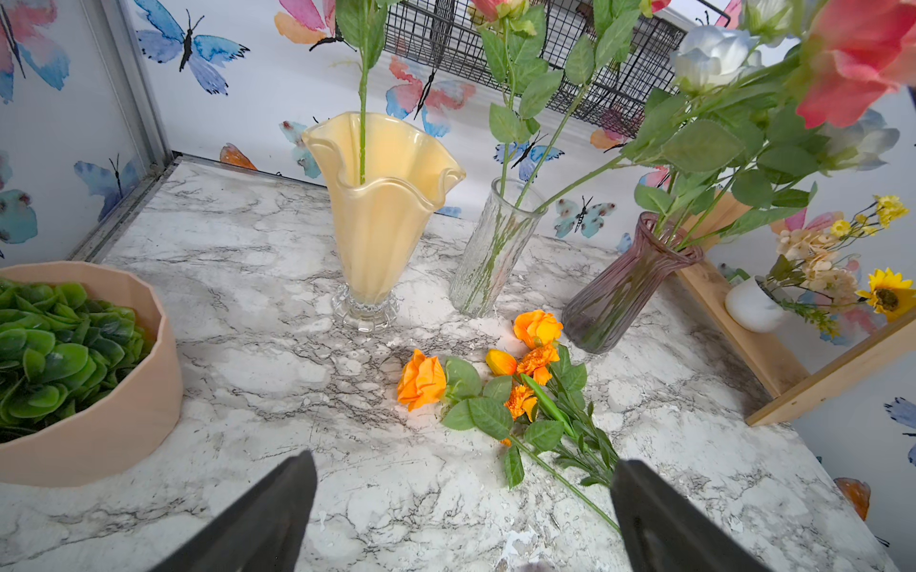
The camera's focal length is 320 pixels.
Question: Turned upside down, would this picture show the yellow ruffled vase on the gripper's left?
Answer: No.

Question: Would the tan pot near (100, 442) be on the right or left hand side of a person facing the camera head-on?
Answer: Right.

